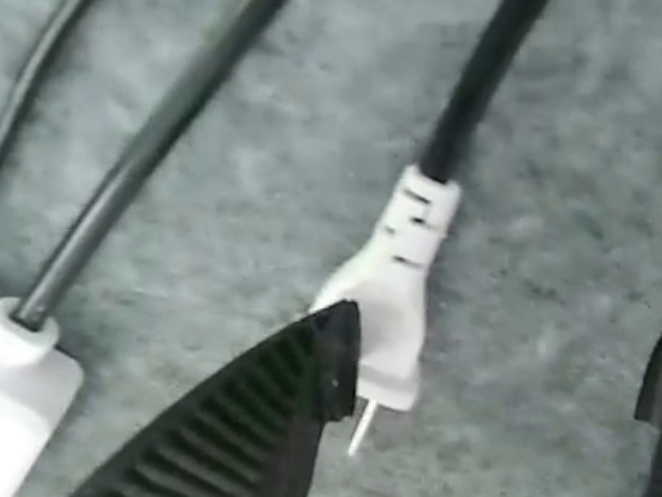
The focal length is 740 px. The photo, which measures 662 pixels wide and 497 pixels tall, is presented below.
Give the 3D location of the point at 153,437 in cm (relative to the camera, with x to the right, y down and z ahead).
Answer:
(-2.1, 2.2, 9.3)

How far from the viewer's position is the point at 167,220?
127mm

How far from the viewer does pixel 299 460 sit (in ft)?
0.34

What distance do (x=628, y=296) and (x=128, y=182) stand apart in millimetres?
86

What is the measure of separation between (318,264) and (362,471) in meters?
0.05

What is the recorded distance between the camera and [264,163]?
12.0 centimetres

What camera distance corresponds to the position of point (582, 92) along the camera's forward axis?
109 mm

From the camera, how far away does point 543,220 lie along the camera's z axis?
119mm

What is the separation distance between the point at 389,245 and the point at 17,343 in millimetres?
62

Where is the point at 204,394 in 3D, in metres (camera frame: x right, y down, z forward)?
(-0.017, 0.019, 0.101)

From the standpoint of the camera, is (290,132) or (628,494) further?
(628,494)

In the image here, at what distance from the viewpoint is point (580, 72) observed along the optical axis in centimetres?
10.7

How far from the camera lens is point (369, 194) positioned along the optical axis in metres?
0.12

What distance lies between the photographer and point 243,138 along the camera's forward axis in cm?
11.9

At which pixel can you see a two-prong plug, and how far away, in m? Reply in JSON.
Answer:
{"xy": [390, 299], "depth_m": 0.123}

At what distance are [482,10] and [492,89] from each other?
1.2 cm

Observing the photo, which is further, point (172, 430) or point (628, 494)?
point (628, 494)

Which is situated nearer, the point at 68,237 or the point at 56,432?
the point at 68,237
